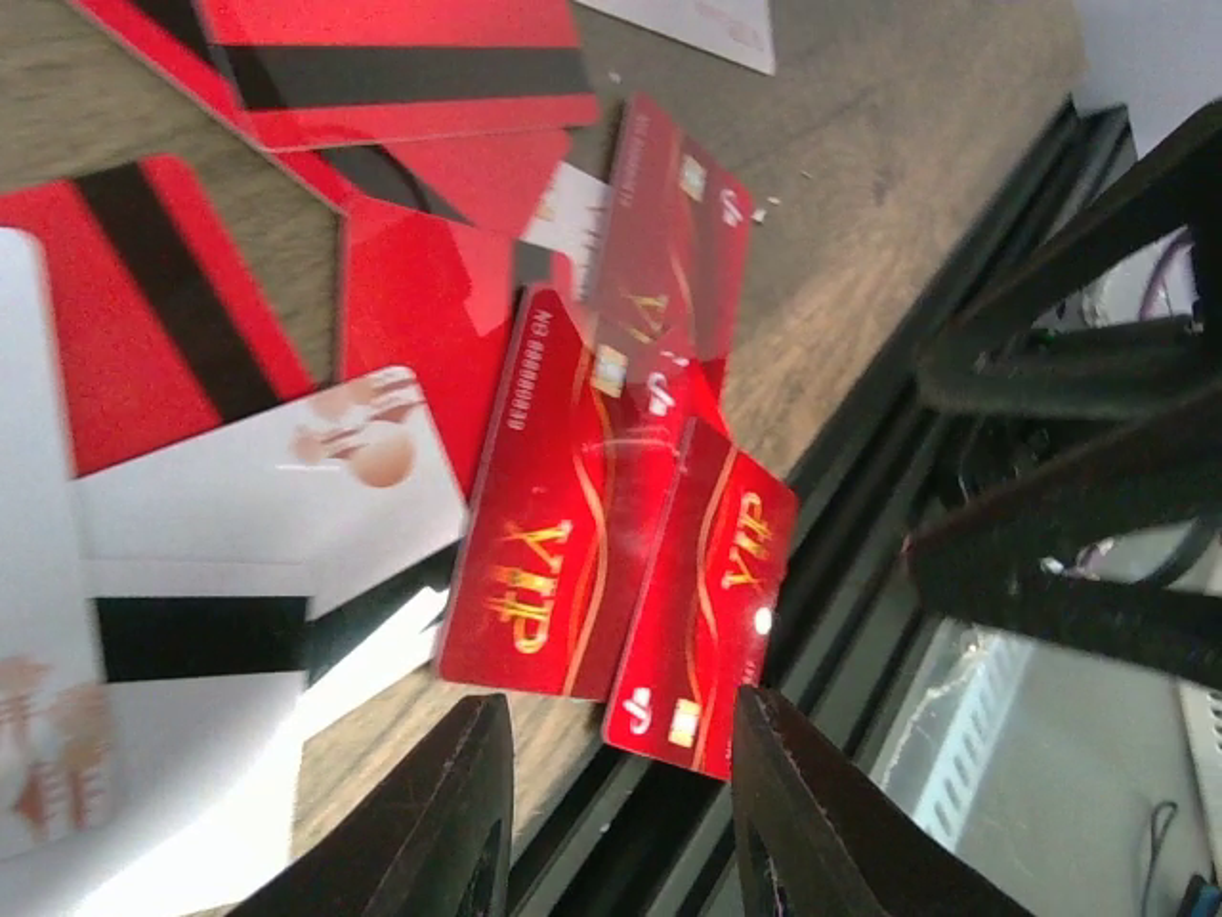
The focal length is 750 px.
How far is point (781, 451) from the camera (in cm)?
22.9
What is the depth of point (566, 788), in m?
0.168
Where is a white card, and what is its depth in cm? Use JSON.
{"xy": [58, 730], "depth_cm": 10.6}
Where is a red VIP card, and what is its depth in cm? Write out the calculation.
Pixel: (701, 625)
Edge pixels: (663, 760), (751, 459)
Size in pixels = sqrt((751 - 663)^2 + (760 - 459)^2) = 314 px
Real size: about 8.5 cm
Distance from the camera = focal length * real size / size in pixels = 750 * 8.5 / 314 = 20.3 cm
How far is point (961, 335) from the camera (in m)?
0.171
